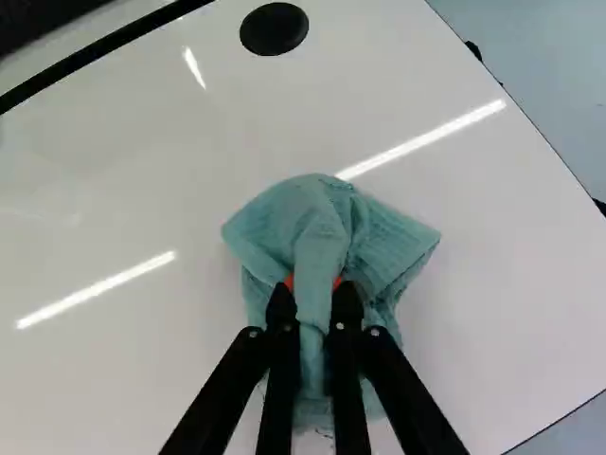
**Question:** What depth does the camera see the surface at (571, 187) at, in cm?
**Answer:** Close to 21.9 centimeters.

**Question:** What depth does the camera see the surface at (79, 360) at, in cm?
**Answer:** Close to 21.8 centimeters.

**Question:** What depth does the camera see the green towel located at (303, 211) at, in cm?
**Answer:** Close to 18.1 centimeters.

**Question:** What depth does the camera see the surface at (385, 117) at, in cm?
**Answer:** Close to 25.0 centimeters.

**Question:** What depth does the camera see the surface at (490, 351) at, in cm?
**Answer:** Close to 19.4 centimeters.

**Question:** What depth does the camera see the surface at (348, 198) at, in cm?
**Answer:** Close to 19.1 centimeters.

